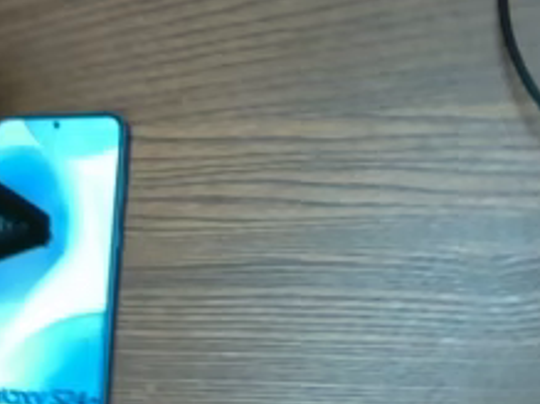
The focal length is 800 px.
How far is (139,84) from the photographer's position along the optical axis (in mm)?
429

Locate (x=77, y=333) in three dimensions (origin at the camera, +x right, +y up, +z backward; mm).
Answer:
(-96, -66, -399)

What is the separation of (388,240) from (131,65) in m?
0.165

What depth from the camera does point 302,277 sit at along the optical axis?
1.277 ft

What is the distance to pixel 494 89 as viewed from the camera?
391 millimetres

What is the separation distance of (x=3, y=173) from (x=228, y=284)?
5.35 inches

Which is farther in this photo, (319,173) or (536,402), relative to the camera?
(319,173)

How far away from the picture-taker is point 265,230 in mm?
398

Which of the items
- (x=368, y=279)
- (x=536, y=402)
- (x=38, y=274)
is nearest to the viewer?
(x=536, y=402)

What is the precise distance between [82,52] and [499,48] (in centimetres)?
21.7

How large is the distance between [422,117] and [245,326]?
0.135 meters

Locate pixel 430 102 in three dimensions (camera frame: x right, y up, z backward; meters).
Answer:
(0.079, 0.048, -0.396)

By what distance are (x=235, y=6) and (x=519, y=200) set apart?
177 mm

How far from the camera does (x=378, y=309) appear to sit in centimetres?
37.9

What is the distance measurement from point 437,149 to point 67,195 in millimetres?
189

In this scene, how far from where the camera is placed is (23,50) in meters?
0.448

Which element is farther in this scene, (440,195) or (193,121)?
(193,121)

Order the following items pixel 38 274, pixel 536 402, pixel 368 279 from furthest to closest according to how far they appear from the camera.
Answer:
pixel 38 274 → pixel 368 279 → pixel 536 402

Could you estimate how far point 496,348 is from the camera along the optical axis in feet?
1.193

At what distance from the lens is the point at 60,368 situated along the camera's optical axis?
39.7 centimetres

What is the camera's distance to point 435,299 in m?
0.374

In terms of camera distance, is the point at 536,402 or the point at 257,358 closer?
the point at 536,402

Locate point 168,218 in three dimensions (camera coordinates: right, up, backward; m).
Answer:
(-0.051, -0.009, -0.410)
